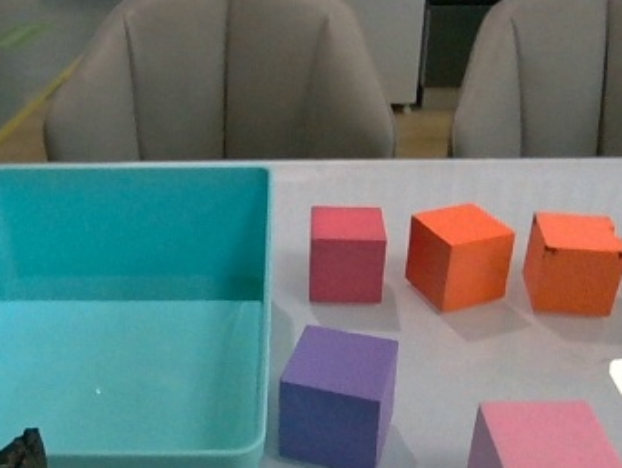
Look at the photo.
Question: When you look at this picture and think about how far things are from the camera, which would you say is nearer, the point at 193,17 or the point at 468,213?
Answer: The point at 468,213 is closest.

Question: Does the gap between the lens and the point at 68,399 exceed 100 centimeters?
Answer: nope

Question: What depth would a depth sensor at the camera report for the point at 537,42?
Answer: Depth: 103.8 centimeters.

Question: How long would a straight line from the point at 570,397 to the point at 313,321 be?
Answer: That's roughly 19.1 centimeters.

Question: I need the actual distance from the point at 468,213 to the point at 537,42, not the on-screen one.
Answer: I get 54.1 centimeters.

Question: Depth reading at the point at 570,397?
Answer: Its depth is about 49.2 centimeters.

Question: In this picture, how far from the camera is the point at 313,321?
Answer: The depth is 56.6 centimeters.

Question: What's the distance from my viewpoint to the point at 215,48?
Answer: About 104.9 centimeters from the camera.

